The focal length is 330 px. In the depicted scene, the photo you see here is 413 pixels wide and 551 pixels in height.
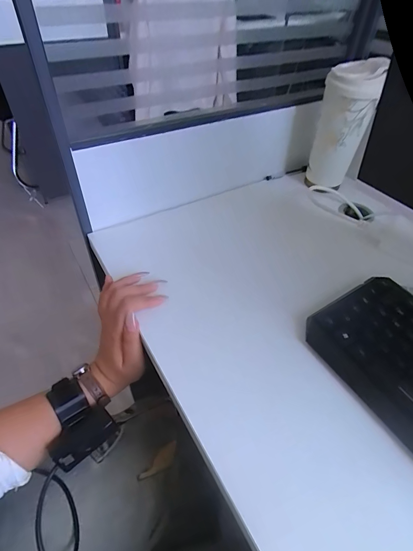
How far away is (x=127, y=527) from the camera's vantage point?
410 mm

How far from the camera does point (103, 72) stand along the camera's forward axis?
36.4 cm

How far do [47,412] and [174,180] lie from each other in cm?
36.6

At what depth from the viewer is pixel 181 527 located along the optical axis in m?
0.504

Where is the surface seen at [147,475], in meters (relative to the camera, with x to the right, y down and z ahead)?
(-0.081, 0.277, 0.451)

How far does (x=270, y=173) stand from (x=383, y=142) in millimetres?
220

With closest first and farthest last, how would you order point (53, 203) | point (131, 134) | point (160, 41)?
1. point (160, 41)
2. point (131, 134)
3. point (53, 203)

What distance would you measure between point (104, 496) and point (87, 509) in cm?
2.3

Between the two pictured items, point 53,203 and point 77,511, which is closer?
point 77,511

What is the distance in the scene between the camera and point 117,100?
0.399 m

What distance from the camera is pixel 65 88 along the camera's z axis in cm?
36.0

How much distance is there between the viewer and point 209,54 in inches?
17.18

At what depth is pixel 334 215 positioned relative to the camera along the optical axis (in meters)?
0.536

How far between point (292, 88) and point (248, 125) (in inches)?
3.57

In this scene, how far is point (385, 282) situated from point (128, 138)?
1.245 ft

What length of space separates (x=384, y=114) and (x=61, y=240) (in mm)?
1477

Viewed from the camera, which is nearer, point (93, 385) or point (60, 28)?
point (60, 28)

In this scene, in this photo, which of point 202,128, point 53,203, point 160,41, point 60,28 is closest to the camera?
point 60,28

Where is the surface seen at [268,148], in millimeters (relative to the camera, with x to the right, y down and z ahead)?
(107, -221, 566)

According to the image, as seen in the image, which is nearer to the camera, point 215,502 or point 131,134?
point 131,134

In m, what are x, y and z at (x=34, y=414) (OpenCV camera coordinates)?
(-0.196, 0.158, 0.372)

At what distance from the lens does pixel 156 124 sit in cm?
44.1

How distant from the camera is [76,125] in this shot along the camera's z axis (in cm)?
40.0
